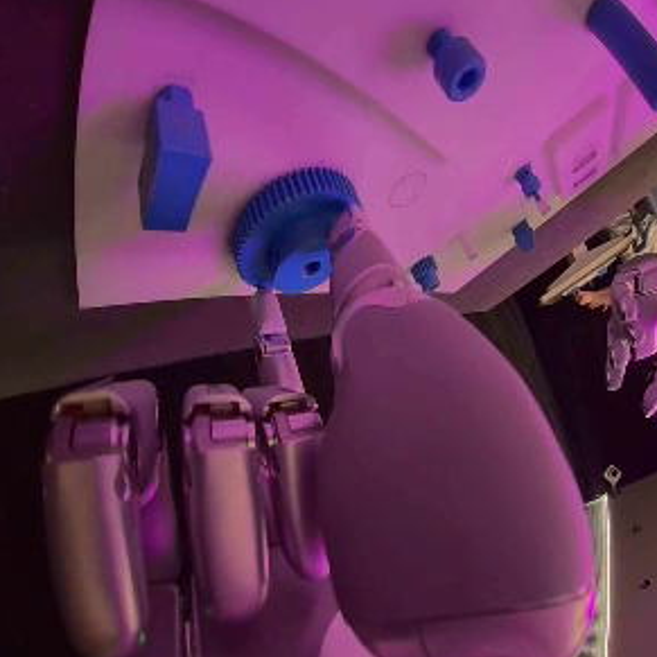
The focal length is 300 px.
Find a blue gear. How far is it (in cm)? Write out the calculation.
Position in the image: (287, 231)
Endpoints: (264, 291), (314, 167)
Size in pixels = sqrt((314 - 264)^2 + (291 - 167)^2) = 134 px
Physical size ≈ 5.2 cm
Depth = focal length * physical size / size in pixels = 300 * 5.2 / 134 = 11.6 cm
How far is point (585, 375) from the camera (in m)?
2.316
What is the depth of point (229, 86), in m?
0.068
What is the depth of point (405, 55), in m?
0.067
